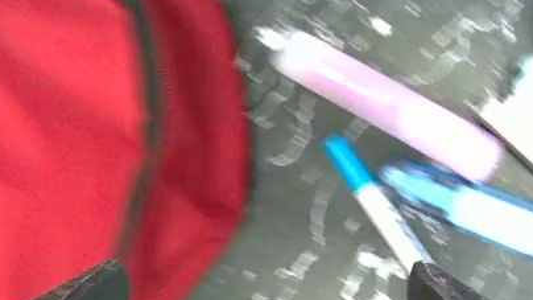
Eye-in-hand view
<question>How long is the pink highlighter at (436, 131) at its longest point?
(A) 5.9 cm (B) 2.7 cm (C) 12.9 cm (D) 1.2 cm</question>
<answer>(C)</answer>
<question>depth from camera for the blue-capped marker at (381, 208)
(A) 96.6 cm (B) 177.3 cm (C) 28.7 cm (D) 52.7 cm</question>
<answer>(C)</answer>
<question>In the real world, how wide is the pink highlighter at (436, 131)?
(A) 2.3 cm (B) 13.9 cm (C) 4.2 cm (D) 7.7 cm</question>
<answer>(A)</answer>
